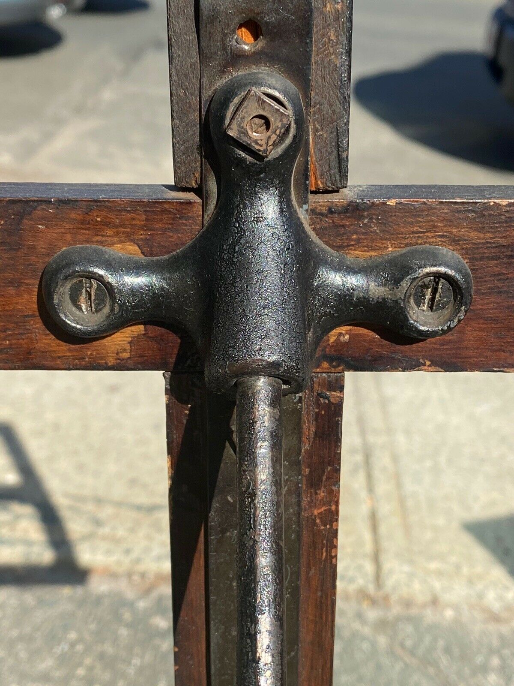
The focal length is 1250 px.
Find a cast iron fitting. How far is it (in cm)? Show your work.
Location: (258, 260)
Edge pixels: (53, 260), (467, 270)
Size in pixels = sqrt((467 - 53)**2 + (270 - 260)**2) = 414 px
Actual size ~ 12.0 cm
Distance = focal length * actual size / size in pixels = 1250 * 12.0 / 414 = 36.2 cm
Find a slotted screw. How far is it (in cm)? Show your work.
Location: (88, 296)
Edge pixels: (70, 283), (105, 308)
Size in pixels = sqrt((105 - 70)**2 + (308 - 283)**2) = 43 px
Actual size ~ 1.3 cm
Distance = focal length * actual size / size in pixels = 1250 * 1.3 / 43 = 37.8 cm
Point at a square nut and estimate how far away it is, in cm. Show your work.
Location: (259, 123)
Edge pixels: (246, 94), (272, 151)
Size in pixels = sqrt((272 - 246)**2 + (151 - 94)**2) = 63 px
Actual size ~ 1.7 cm
Distance = focal length * actual size / size in pixels = 1250 * 1.7 / 63 = 33.7 cm
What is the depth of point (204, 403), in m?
0.406
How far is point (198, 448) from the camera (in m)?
0.418
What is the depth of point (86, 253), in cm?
37.5
